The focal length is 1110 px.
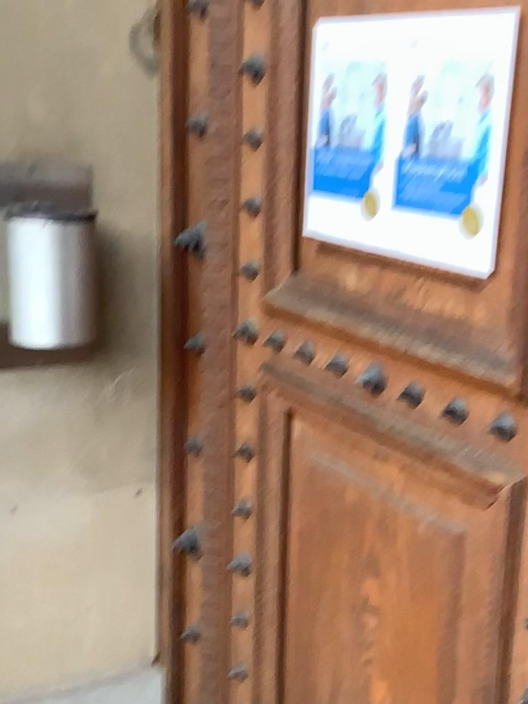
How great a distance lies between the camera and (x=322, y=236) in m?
1.64

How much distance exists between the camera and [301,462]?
1.75 m

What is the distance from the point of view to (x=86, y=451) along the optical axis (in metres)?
2.05

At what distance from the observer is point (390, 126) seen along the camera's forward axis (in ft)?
4.85

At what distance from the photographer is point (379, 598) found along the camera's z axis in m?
1.60

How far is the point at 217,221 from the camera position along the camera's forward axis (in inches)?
73.4

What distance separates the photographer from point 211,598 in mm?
2005

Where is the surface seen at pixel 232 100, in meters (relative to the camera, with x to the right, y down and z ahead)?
(-0.05, -0.40, 1.80)

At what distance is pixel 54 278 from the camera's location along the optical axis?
5.85ft

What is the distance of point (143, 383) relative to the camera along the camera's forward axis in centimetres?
208
